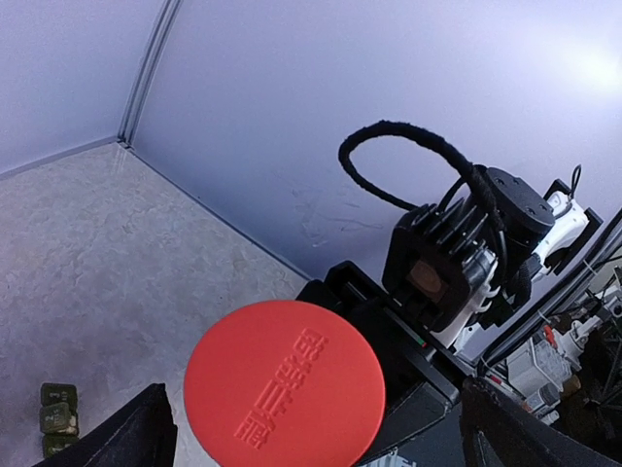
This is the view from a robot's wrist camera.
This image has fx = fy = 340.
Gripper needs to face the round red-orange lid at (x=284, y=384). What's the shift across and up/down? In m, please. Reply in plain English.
Needs 0.008 m left and 0.020 m up to point at the round red-orange lid at (x=284, y=384).
